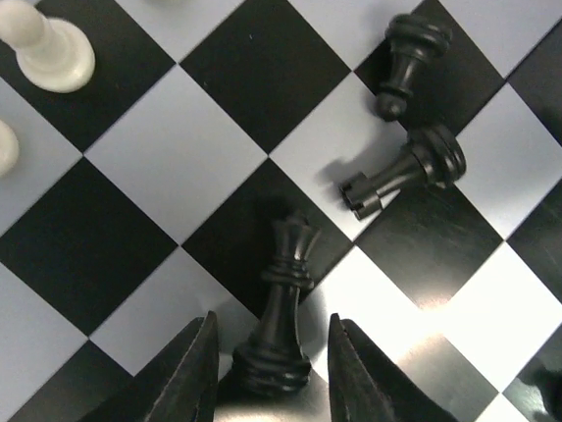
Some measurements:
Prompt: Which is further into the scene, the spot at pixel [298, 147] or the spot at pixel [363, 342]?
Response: spot at pixel [298, 147]

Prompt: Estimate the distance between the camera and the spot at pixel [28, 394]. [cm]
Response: 9.1

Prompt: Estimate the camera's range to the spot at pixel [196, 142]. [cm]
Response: 9.4

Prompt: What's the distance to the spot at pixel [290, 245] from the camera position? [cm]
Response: 8.9

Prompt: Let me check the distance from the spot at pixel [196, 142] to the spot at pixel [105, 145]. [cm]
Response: 2.2

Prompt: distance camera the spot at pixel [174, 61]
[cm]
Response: 9.2

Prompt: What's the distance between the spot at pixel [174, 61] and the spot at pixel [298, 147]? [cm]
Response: 3.7

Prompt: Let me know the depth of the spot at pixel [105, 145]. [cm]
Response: 9.0

